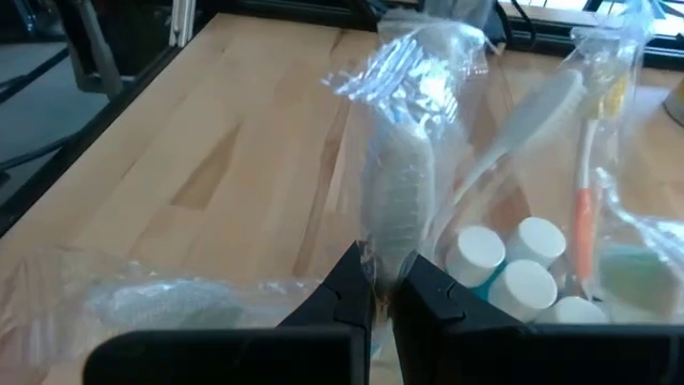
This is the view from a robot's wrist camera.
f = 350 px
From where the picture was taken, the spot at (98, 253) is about 245 millimeters away.
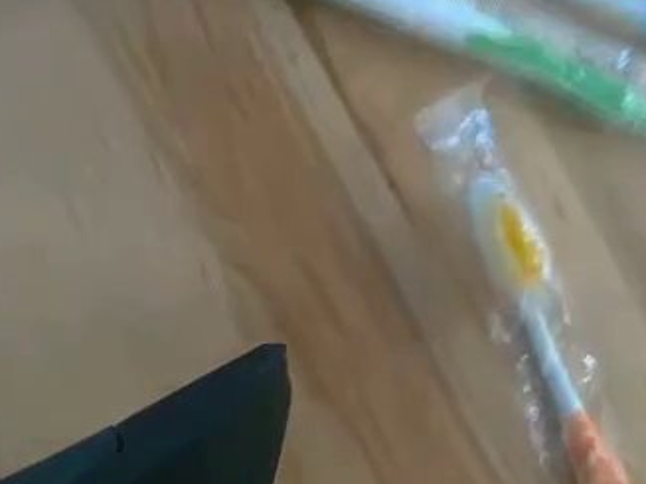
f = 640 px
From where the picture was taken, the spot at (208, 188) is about 151 millimeters away.
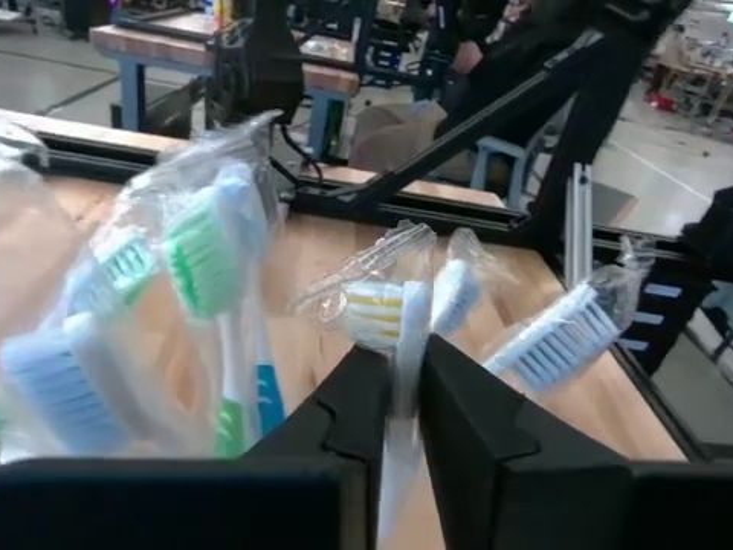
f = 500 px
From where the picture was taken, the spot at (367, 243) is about 533 millimeters away.
